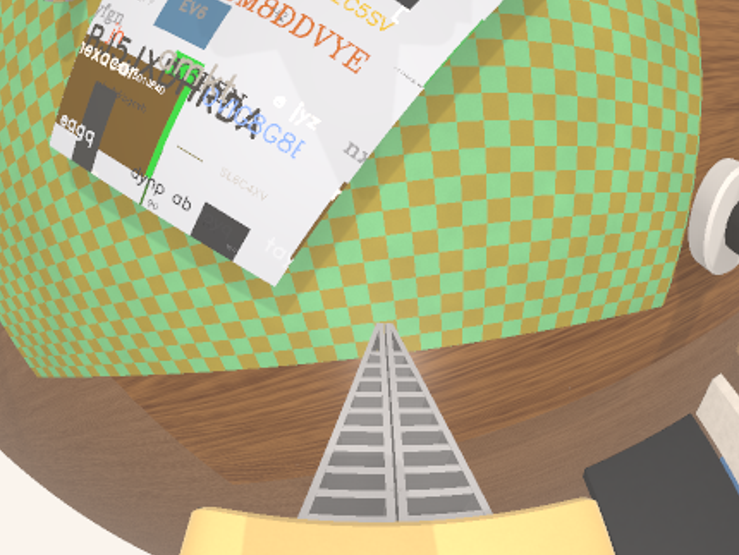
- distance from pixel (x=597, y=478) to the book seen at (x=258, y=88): 2.34 meters.
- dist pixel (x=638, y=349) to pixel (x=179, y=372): 0.37 meters.
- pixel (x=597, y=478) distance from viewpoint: 1.50 meters.
